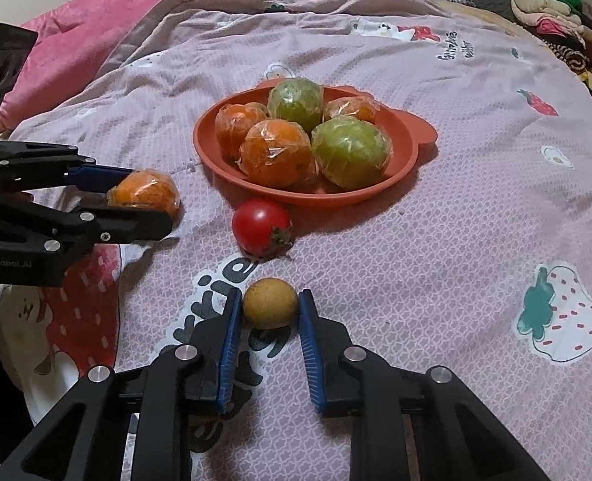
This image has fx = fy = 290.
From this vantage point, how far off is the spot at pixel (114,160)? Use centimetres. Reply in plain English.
18.8 cm from the camera.

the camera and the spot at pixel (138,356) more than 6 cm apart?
yes

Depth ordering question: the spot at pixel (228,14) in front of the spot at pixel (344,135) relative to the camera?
no

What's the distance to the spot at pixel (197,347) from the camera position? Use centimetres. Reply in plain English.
The spot at pixel (197,347) sits about 8.1 cm away.

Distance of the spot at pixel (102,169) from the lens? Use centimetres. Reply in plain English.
That's 14.9 cm.

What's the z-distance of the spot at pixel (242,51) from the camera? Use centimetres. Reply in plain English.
28.6 cm or so.

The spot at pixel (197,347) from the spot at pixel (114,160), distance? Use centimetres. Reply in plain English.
roughly 18.2 cm

